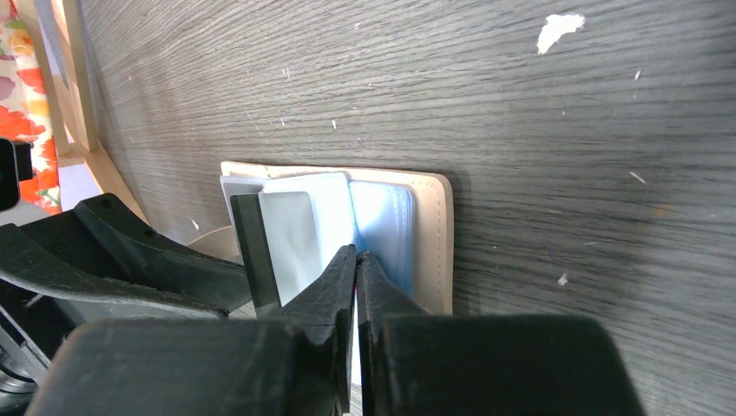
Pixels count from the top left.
What's nearer the camera in this picture, pixel (358,236) or pixel (555,222)?
Answer: pixel (555,222)
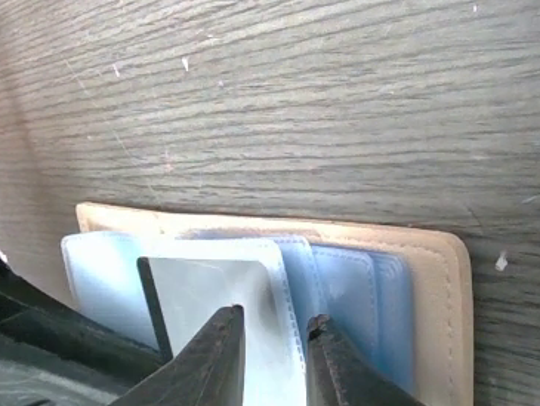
What's nearer the camera in this picture, pixel (219,328) or pixel (102,246)?
Answer: pixel (219,328)
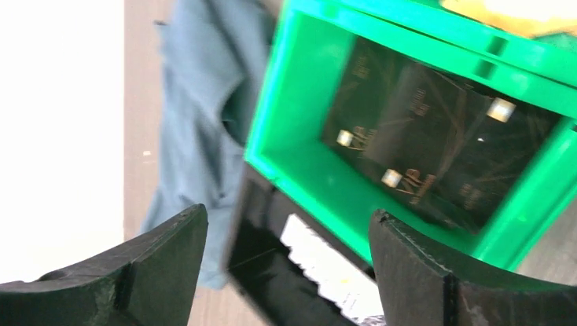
What's nearer the camera in this picture, pixel (345,243) or pixel (87,11)?
Answer: pixel (345,243)
